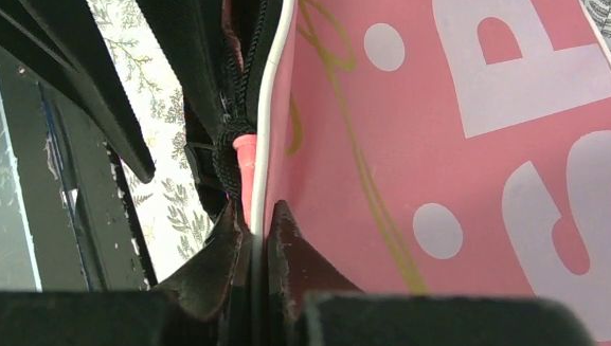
How far is the surface at [265, 92] from the surface at [164, 246]?
approx. 0.272 m
Give the depth of the surface at [306, 64] relative to the camera.
approx. 0.161 m
Distance from the surface at [163, 33] to the surface at [309, 180]?
approx. 0.066 m
Distance of the surface at [164, 246] from the lens?
approx. 0.357 m
Find the depth of the surface at [265, 92].
approx. 0.118 m
What is the distance between the camera and the surface at [163, 33]?
approx. 0.137 m
